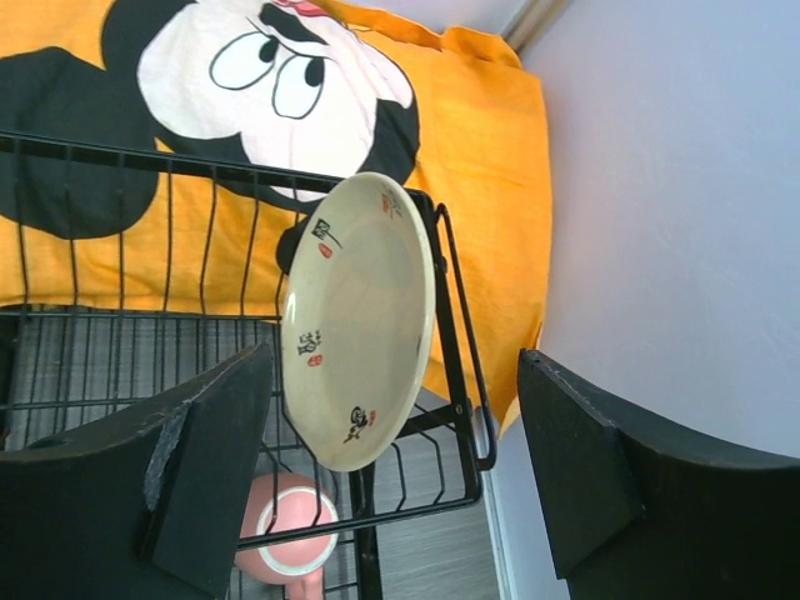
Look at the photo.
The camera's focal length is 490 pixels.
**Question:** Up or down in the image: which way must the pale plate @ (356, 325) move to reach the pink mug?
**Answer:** down

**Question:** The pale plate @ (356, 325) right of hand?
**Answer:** Nope

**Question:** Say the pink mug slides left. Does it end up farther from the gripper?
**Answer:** Yep

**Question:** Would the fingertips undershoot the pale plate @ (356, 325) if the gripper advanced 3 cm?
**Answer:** Yep

